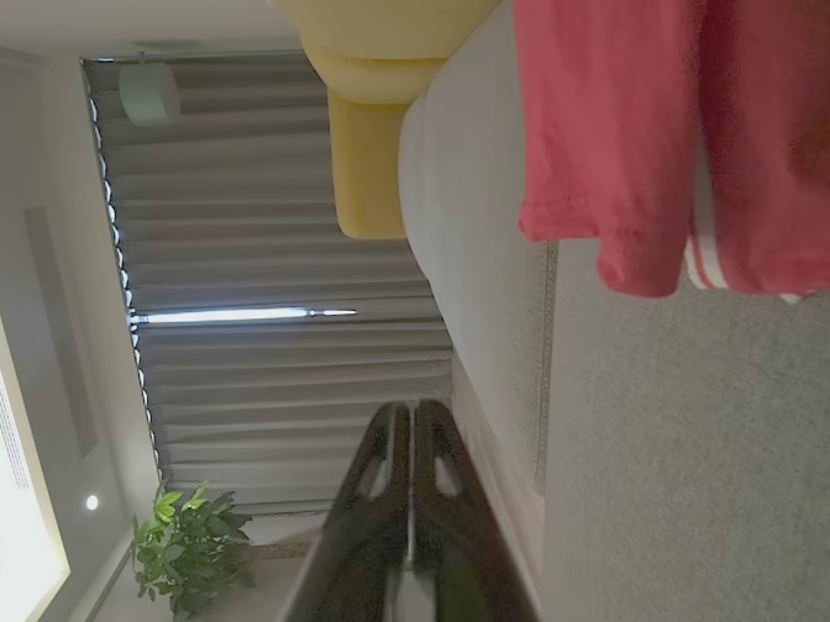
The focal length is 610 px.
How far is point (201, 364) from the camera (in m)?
3.86
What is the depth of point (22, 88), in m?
3.12
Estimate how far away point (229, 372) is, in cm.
389.1
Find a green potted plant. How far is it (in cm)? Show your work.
Pixel: (188, 541)
Edges: (133, 566), (244, 553)
Apparent size = √((244 - 133)² + (566 - 553)²) = 112 px
Actual size ≈ 59.8 cm
Distance from the camera = focal length · actual size / apparent size = 610 · 59.8 / 112 = 325.7 cm
